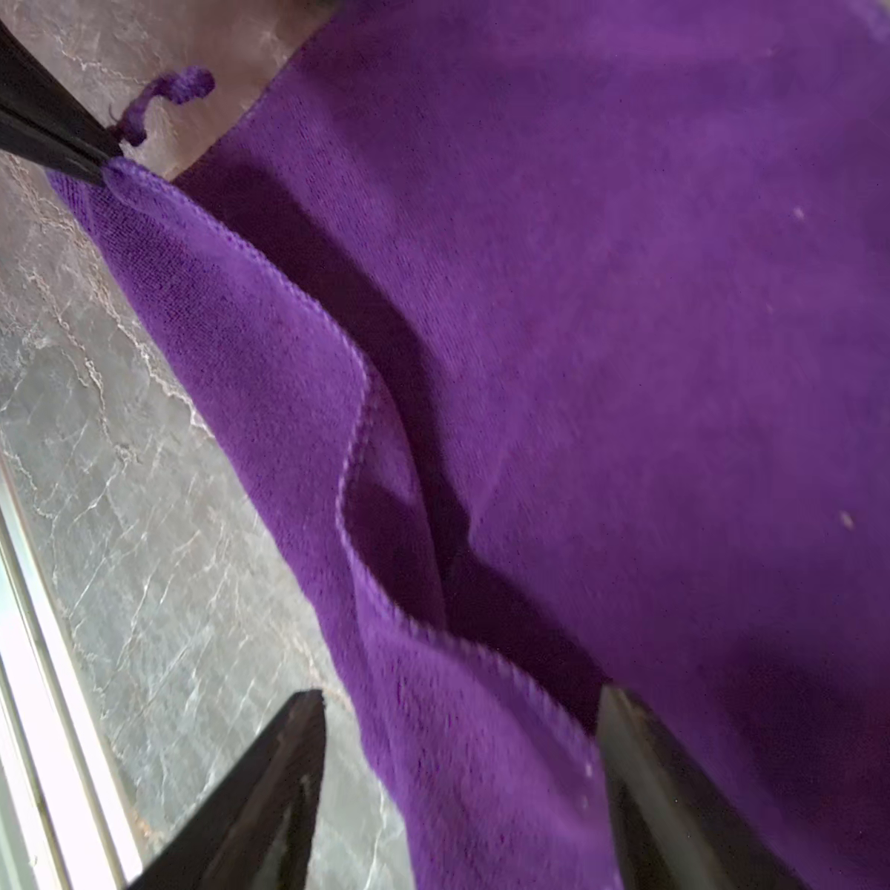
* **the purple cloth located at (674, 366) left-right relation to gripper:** Right
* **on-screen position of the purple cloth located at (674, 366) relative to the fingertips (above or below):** Above
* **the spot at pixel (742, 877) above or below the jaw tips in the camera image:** Below
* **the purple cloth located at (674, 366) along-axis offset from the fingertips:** 6 centimetres
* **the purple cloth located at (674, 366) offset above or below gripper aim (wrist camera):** Up 5 centimetres
